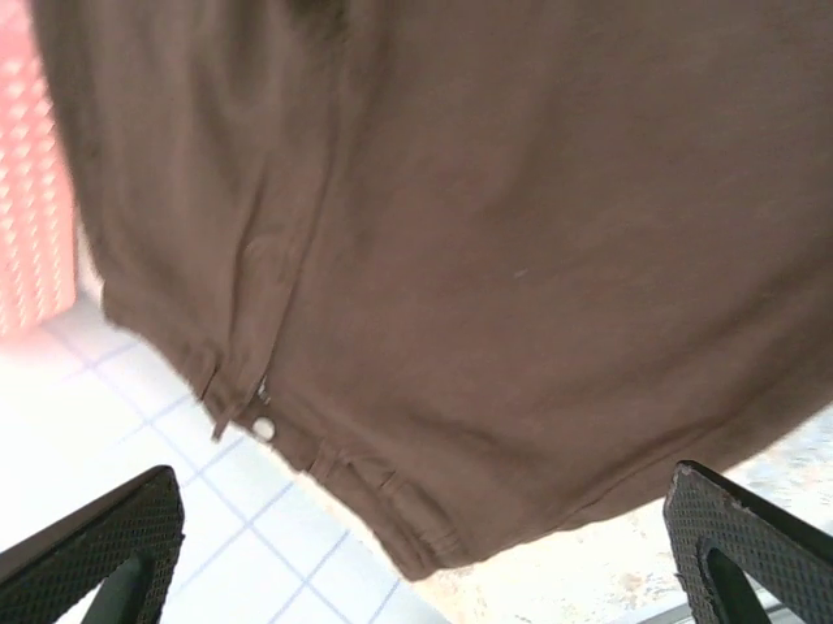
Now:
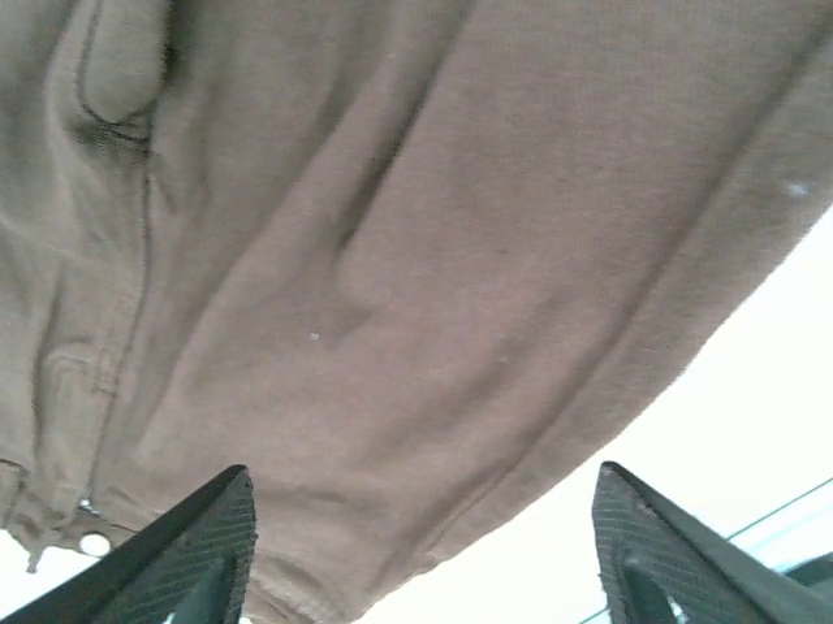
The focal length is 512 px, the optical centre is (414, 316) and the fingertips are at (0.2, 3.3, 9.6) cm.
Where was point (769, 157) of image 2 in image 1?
out of view
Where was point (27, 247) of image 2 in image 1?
[242, 140]
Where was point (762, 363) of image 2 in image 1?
out of view
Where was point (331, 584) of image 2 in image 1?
[461, 521]
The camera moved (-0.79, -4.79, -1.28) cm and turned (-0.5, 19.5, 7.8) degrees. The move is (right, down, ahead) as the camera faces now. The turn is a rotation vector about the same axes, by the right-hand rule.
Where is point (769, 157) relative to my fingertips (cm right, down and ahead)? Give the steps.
In image 1: out of view, so can't triangulate
Depth by eye: about 15.6 cm
Right of the camera: about 11.0 cm
Down from the camera: about -4.9 cm
Offset = (right, down, depth) - fingertips = (11.0, -4.9, 15.6) - (0.2, 3.3, 9.6) = (10.8, -8.2, 6.0) cm
Between the fingers? no
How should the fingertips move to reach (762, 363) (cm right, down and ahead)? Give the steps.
In image 1: out of view, so can't triangulate
Depth by eye: about 18.9 cm
Right of the camera: about 13.0 cm
Down from the camera: about 1.7 cm
Offset = (right, down, depth) - fingertips = (13.0, 1.7, 18.9) - (0.2, 3.3, 9.6) = (12.8, -1.6, 9.3) cm
Between the fingers? no
